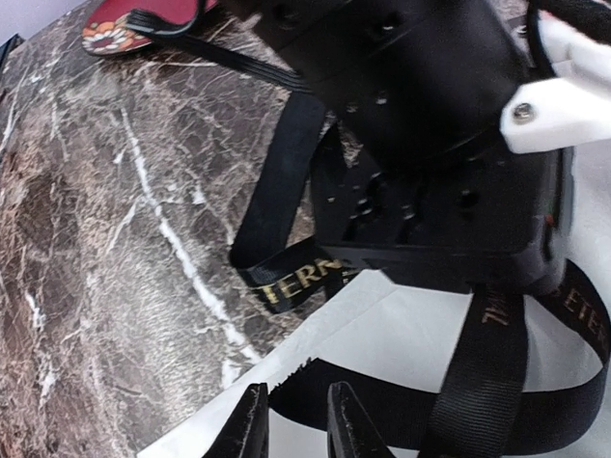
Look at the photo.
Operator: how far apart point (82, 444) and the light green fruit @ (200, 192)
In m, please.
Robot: No light green fruit in view.
Operator: What depth does the camera see the ribbon @ (279, 190) at in m?
Robot: About 0.173 metres.
Operator: Report the depth value at point (285, 242). In m, please.
Robot: About 0.163 metres.
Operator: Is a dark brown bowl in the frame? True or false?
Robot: False.
